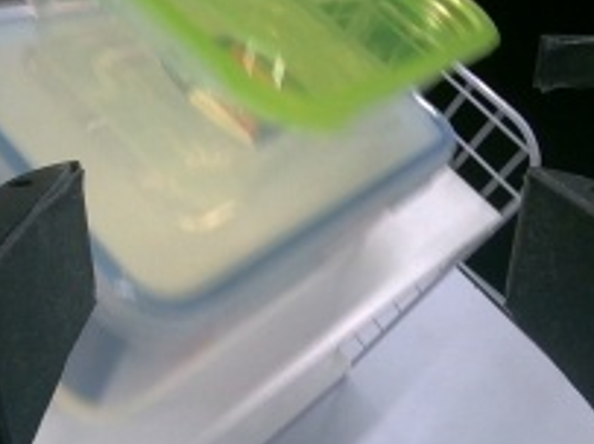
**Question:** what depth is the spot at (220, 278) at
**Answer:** 0.178 m

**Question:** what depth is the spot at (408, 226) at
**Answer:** 0.347 m

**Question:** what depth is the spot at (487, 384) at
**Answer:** 0.605 m

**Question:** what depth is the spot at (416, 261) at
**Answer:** 0.329 m

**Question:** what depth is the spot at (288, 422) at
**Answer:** 0.462 m

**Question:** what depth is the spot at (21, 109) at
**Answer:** 0.194 m

